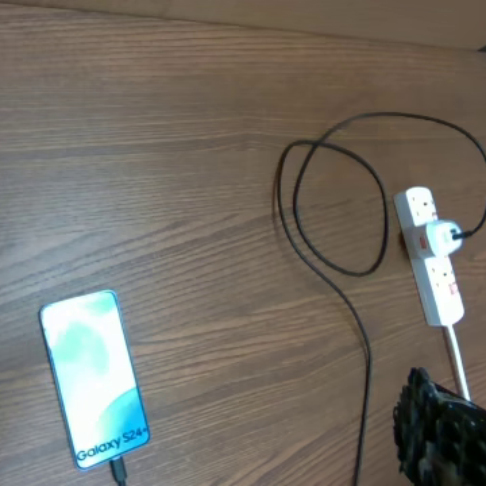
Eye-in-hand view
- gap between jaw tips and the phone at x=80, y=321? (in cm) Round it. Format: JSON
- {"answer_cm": 36}
